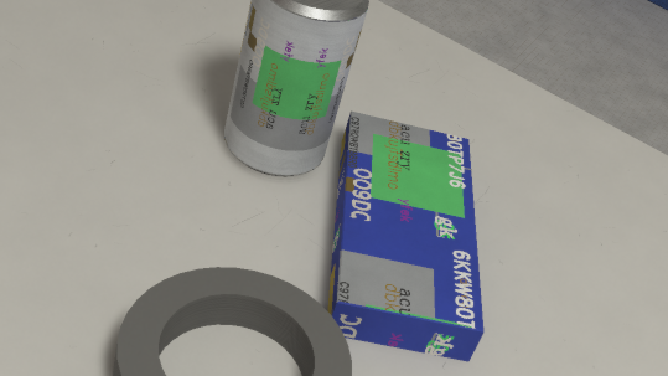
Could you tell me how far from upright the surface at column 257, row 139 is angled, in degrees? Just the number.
0
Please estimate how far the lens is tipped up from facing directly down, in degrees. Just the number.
51
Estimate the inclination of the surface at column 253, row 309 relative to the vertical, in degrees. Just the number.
0
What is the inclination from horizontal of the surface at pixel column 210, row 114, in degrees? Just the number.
0
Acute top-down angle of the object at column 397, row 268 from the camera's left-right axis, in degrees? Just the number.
87
